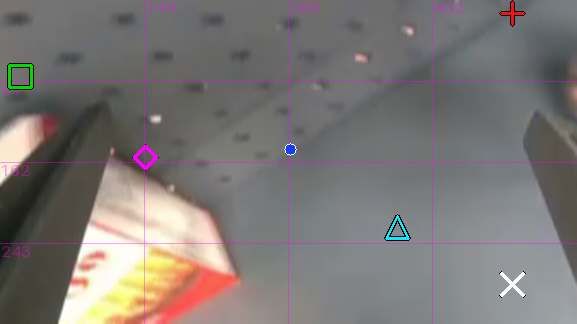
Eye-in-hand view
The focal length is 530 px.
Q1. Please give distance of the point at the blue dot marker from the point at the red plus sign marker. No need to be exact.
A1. 138 millimeters

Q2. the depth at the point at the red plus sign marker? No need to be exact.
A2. 282 millimeters

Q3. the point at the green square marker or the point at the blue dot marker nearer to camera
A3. the point at the green square marker

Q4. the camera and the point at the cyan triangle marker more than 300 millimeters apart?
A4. no

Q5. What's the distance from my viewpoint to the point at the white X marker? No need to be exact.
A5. 231 millimeters

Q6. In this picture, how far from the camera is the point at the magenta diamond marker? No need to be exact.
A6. 238 millimeters

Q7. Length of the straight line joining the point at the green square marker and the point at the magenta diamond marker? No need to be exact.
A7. 73 millimeters

